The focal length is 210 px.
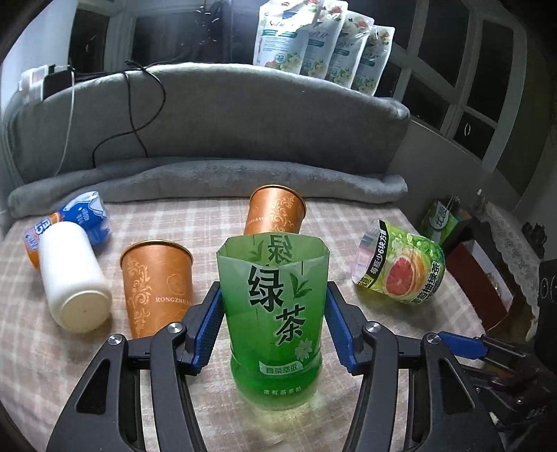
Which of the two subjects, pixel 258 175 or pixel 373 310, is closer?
pixel 373 310

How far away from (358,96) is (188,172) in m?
0.31

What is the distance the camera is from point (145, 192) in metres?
0.28

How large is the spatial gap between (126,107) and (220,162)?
6.97 inches

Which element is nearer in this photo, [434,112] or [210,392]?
[210,392]

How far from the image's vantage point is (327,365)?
0.17 metres

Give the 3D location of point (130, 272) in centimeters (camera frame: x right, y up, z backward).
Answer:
(-11.5, -3.3, -14.0)

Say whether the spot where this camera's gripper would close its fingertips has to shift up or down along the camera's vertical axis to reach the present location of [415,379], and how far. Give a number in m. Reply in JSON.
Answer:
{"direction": "down", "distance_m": 0.024}

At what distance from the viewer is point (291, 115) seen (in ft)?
1.00

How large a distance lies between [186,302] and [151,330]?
38mm

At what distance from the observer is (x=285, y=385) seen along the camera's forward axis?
0.334ft

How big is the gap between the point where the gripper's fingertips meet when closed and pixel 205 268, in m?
0.13

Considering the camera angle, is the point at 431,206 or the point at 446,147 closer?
the point at 446,147

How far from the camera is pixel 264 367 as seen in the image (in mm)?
100

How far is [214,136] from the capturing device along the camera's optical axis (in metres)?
0.30

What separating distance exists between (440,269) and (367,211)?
21.2 centimetres

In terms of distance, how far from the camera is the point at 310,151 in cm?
36.1

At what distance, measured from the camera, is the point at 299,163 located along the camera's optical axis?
347 mm

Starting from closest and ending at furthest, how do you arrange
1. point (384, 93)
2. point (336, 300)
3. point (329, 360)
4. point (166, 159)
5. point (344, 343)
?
point (344, 343)
point (336, 300)
point (329, 360)
point (166, 159)
point (384, 93)

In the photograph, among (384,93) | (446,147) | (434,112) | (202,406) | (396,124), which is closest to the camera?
(202,406)

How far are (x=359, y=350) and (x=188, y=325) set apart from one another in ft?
0.23

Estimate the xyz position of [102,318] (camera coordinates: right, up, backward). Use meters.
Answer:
(-0.162, -0.082, -0.141)

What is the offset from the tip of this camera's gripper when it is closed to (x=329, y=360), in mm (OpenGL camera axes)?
(52, -88, -42)

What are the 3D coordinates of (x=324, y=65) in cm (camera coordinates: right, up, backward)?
(10.8, 35.8, -35.1)

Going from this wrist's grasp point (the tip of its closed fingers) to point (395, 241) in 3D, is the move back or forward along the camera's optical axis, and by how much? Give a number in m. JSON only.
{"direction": "forward", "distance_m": 0.068}

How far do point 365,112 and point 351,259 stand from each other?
265mm

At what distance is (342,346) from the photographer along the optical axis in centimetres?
7.8
